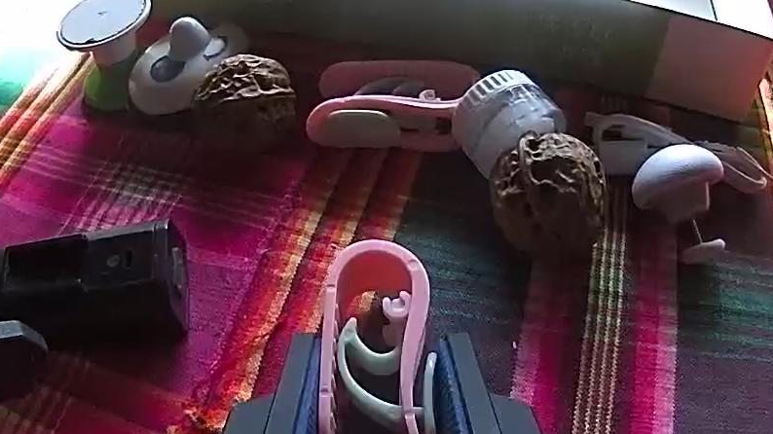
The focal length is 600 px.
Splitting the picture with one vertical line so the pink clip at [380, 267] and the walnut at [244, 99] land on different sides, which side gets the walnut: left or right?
left
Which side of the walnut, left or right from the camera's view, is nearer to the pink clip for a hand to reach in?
right
